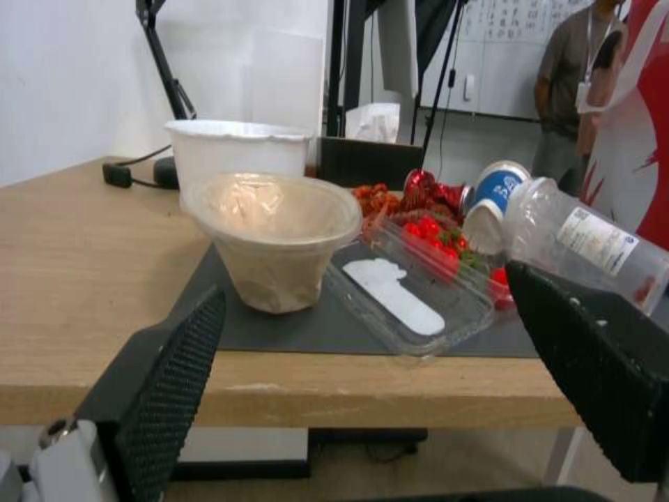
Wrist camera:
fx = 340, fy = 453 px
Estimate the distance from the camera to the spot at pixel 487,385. I'd say 23.1 centimetres.
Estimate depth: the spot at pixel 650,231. 42.3 centimetres or so.
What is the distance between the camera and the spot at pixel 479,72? It's 252.8 centimetres away.
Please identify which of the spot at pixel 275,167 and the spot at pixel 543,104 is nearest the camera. The spot at pixel 275,167 is closer to the camera.
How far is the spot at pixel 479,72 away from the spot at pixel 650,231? About 243.2 centimetres, straight-line.
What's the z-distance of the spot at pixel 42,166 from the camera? It's 76.1 centimetres away.
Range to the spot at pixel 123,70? Depth: 72.9 centimetres.
